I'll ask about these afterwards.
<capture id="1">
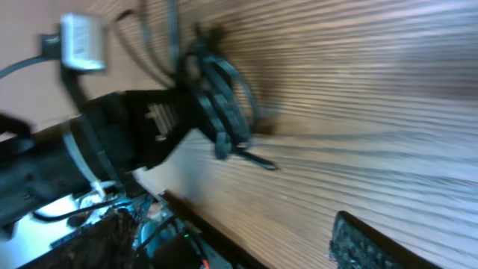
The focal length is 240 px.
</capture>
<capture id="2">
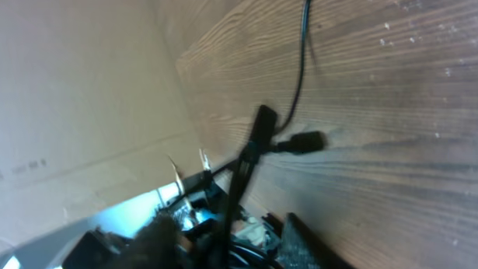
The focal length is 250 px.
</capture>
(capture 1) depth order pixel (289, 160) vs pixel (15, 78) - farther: Pixel (15, 78).
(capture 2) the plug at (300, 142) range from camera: 31.7 centimeters.
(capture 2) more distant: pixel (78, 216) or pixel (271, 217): Pixel (78, 216).
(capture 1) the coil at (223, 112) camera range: 20.8 centimeters.
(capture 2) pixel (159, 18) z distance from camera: 76.3 centimeters.
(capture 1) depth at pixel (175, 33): 25.1 centimeters.
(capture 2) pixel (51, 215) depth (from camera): 71.4 centimeters.
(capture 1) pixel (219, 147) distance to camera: 21.7 centimeters.
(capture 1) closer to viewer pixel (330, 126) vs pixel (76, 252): Pixel (76, 252).
